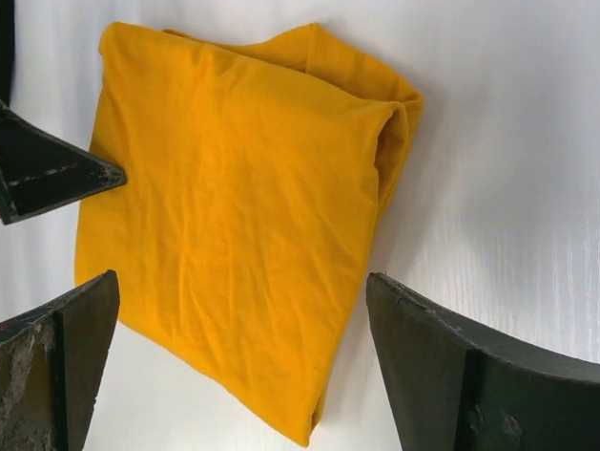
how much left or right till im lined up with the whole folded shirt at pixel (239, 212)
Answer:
Compared with the fingertips, the whole folded shirt sits off to the side by 0.4 cm to the left.
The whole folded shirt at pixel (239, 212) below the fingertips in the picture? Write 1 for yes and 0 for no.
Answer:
0.
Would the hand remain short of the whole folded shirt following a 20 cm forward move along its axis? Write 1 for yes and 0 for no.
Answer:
0
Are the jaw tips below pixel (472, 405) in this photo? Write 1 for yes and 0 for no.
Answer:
0.
